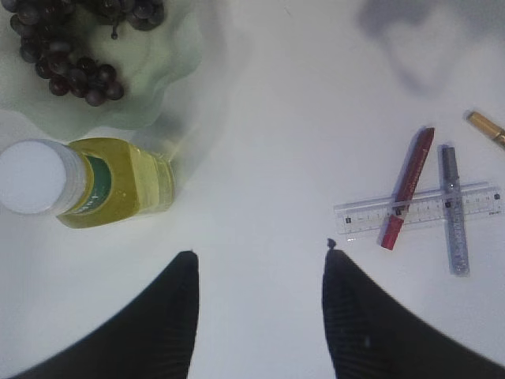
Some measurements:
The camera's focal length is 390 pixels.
Where does the red pen sit, left or right, with respect to the gripper? Answer: Right
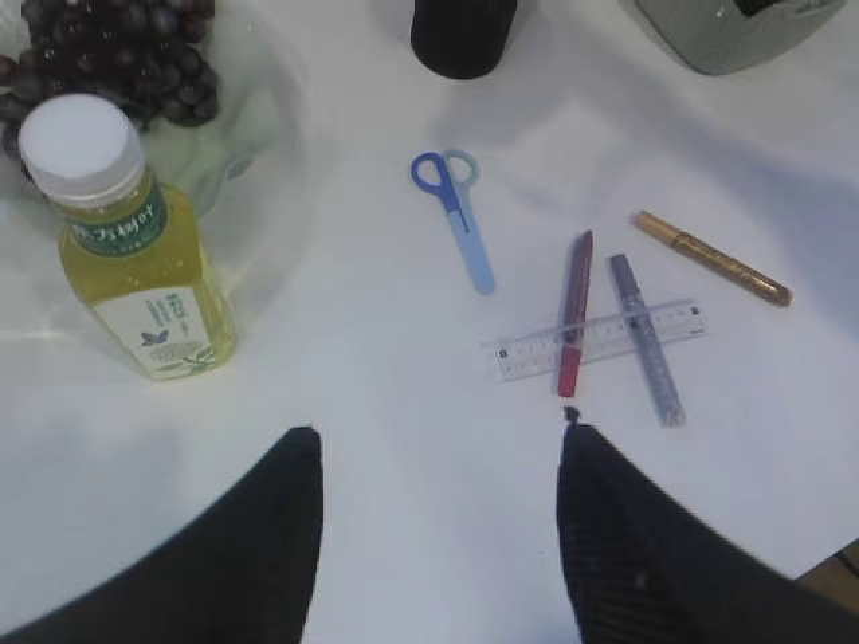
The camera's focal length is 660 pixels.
Where does the white cap sit, left or right, with respect to the gripper? Answer: Left
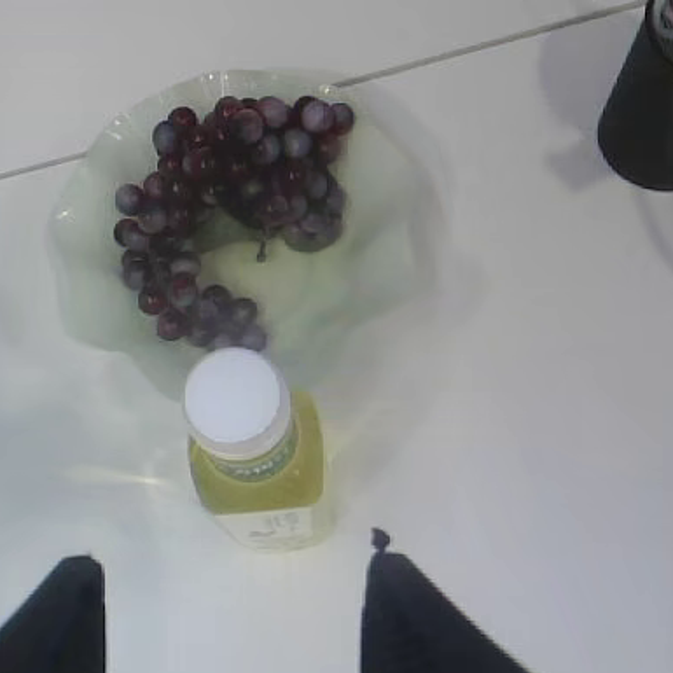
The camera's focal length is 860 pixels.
Where does the bottle sit, left or right, with respect to the gripper? Answer: Right
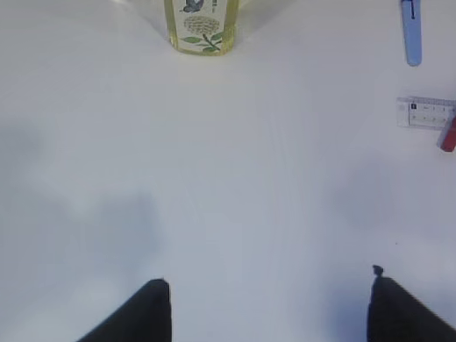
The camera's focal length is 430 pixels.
Where does the bottle sit, left or right, with respect to the gripper? Answer: Left
